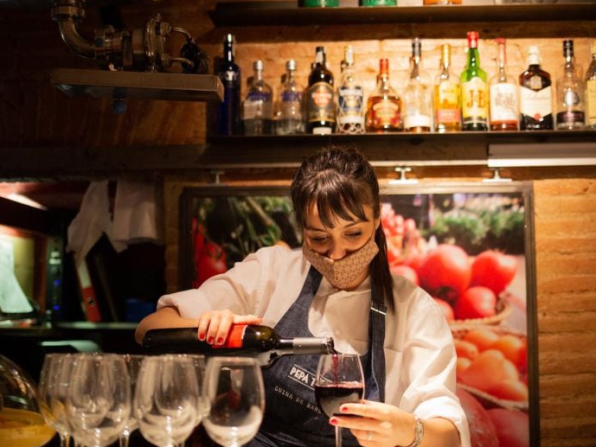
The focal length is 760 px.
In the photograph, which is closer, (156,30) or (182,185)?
(156,30)

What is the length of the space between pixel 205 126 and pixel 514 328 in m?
1.47

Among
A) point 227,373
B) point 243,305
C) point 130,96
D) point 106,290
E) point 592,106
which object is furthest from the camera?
point 106,290

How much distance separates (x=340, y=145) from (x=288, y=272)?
98 cm

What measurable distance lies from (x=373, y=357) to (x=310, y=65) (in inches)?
61.4

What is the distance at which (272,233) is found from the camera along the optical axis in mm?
3055

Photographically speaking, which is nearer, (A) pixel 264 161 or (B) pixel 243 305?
(B) pixel 243 305

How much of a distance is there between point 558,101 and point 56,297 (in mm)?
3733

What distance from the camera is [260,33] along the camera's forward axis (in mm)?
3165

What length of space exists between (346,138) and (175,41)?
2.88 ft

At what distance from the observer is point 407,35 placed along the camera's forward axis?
3.10 meters

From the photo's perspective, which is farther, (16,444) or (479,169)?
(479,169)

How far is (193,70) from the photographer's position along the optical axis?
1870mm

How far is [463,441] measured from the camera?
1609 mm

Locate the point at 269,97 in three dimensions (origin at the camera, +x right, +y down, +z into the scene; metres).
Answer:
(-0.11, -0.50, 3.05)

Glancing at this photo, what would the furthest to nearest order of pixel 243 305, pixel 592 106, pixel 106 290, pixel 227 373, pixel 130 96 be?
pixel 106 290 → pixel 592 106 → pixel 243 305 → pixel 130 96 → pixel 227 373

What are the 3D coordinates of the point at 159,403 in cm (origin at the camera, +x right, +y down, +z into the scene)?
(-19, 25, 104)

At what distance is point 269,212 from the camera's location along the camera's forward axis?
10.1ft

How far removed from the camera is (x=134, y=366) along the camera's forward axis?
116cm

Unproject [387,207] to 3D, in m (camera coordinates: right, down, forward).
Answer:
(0.35, -0.06, 2.99)

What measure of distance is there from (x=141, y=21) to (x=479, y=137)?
4.94 ft

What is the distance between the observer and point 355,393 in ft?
4.40

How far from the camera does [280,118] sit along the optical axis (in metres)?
2.99
